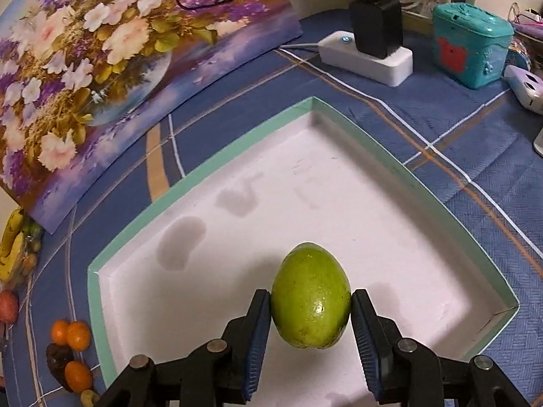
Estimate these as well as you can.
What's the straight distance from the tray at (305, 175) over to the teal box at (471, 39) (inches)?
around 8.9 inches
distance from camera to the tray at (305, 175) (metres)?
around 0.218 metres
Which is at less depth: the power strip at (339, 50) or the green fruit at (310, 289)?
the green fruit
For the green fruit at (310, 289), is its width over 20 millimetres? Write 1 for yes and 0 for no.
1
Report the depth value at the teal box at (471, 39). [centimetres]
around 17.2 centimetres
